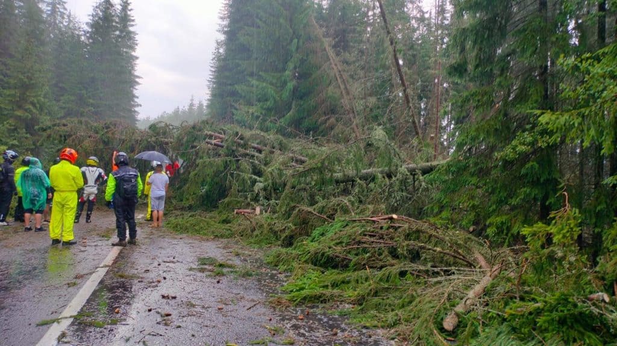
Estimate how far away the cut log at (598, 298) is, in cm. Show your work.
Endpoints: (587, 296), (610, 299)
True span ≈ 16.5 cm
Apparent span = √((610 - 587)² + (299 - 296)²) = 23 px
Focal length ≈ 410 px
Distance from the camera = focal length · true span / apparent span = 410 · 16.5 / 23 = 294.1 cm
